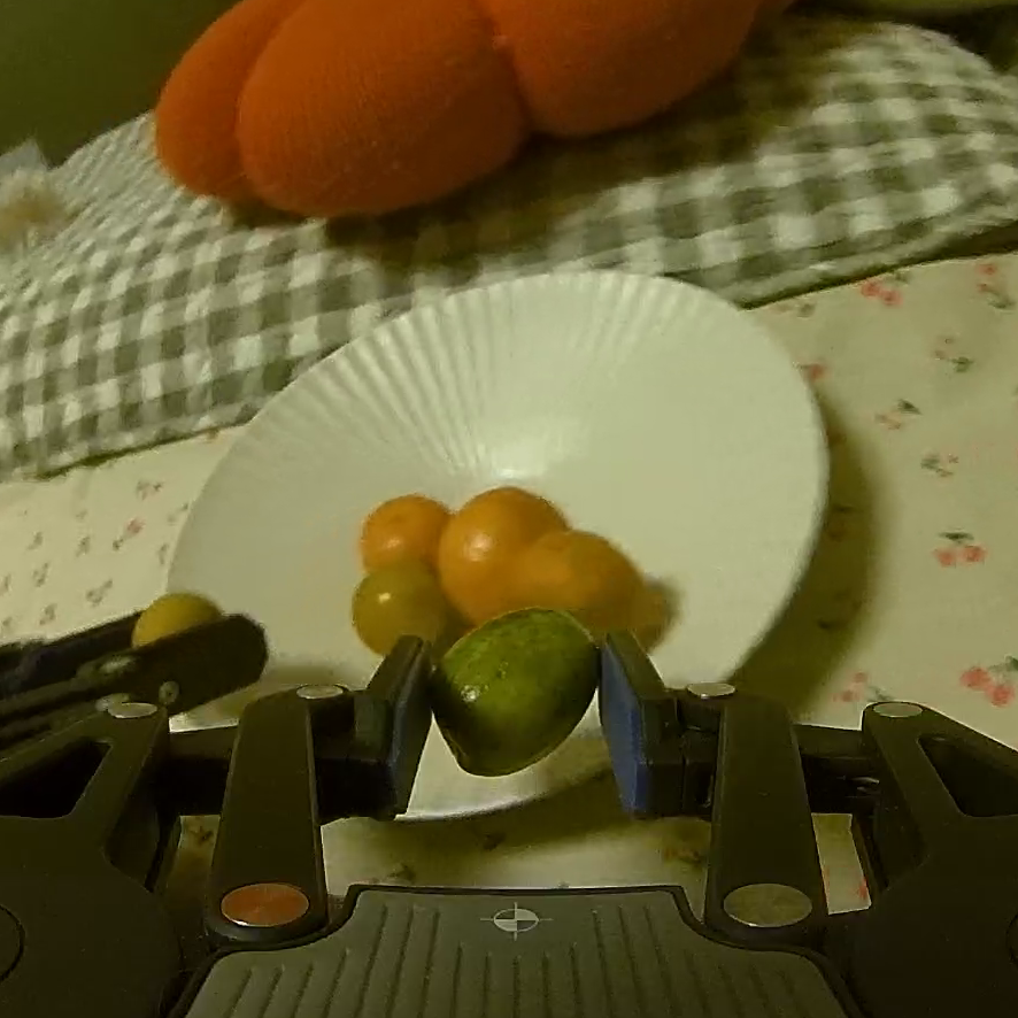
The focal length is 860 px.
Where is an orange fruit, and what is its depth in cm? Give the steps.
Location: (475, 554)
Edge pixels: (453, 606), (526, 491)
Size in the image = sqrt((526 - 453)**2 + (606 - 491)**2) = 136 px
Actual size ~ 3.9 cm
Depth = focal length * actual size / size in the image = 860 * 3.9 / 136 = 24.7 cm
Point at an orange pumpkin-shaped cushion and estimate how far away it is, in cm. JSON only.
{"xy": [379, 82], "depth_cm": 31.9}
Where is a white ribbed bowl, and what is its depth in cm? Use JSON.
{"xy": [641, 403], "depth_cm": 28.6}
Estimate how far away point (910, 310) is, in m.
0.284
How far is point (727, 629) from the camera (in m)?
0.198
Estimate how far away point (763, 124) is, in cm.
35.0
